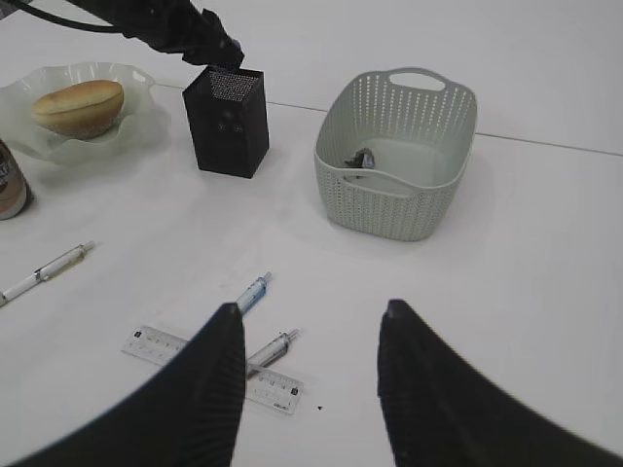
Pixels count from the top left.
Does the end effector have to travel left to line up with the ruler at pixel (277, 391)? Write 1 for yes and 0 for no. 1
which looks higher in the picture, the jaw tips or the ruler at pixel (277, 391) The jaw tips.
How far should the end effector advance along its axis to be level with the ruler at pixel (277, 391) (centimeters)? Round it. Roughly 20 centimeters.
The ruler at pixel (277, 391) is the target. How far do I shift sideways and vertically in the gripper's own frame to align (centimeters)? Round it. 2 centimeters left / 22 centimeters down.
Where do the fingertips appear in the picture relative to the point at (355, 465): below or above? Above.
